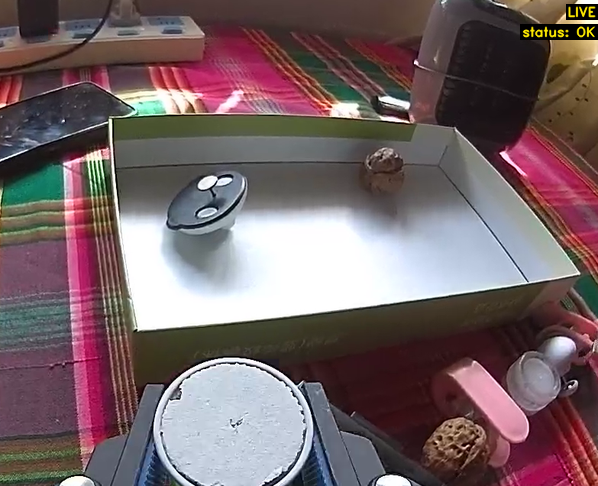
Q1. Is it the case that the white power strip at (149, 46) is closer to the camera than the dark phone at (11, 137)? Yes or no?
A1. No.

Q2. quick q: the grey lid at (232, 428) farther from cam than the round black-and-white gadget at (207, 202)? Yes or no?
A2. No.

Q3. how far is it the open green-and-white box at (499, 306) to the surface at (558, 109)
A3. Roughly 0.705 m.

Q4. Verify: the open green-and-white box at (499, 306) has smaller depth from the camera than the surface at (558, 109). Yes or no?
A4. Yes.

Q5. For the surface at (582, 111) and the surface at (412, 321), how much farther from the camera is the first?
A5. Around 0.523 m, I think.

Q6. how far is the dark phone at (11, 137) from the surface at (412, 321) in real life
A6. Roughly 0.255 m in a straight line.

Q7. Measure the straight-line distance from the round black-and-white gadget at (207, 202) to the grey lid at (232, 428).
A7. About 0.151 m, straight-line.

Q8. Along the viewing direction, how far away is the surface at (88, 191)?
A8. Close to 0.245 m.

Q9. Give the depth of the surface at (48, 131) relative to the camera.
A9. Estimated at 0.262 m.

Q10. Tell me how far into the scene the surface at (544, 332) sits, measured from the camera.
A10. Somewhere near 0.232 m.

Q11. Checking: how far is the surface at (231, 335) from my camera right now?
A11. Roughly 0.162 m from the viewpoint.

